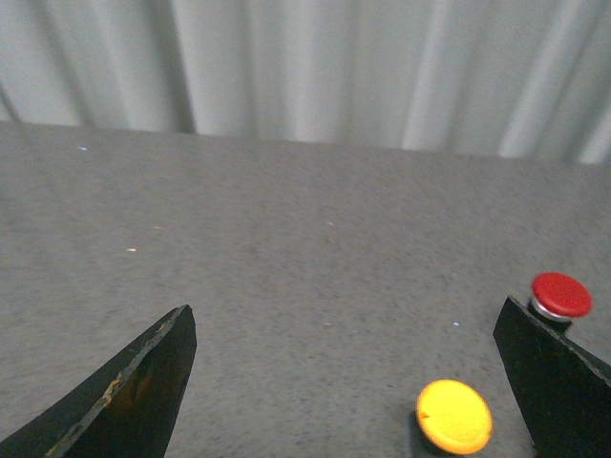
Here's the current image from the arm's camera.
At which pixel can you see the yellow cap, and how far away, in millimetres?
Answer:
[455, 416], 199 millimeters
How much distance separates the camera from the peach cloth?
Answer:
Not in frame
